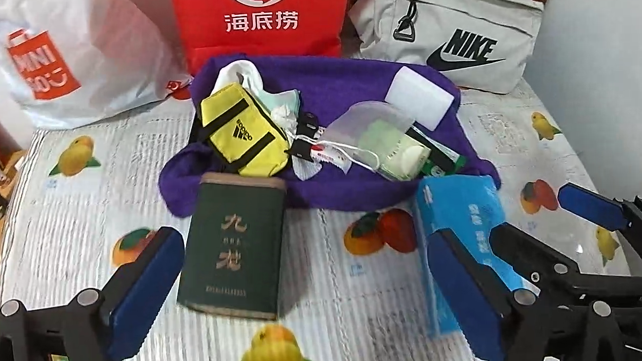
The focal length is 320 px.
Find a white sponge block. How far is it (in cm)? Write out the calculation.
Pixel: (422, 97)
Opposite edges: (391, 82), (444, 115)
Size in pixels = √((444 - 391)² + (115 - 82)²) = 62 px
Physical size ≈ 8.0 cm
Distance = focal length × physical size / size in pixels = 320 × 8.0 / 62 = 41.3 cm
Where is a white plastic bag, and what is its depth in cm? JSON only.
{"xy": [65, 7], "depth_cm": 22.7}
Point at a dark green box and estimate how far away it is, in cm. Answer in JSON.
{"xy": [234, 248], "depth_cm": 23.3}
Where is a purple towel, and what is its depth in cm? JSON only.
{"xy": [352, 79], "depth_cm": 44.6}
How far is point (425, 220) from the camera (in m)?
0.289
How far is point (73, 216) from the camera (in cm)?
29.0
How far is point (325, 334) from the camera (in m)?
0.248
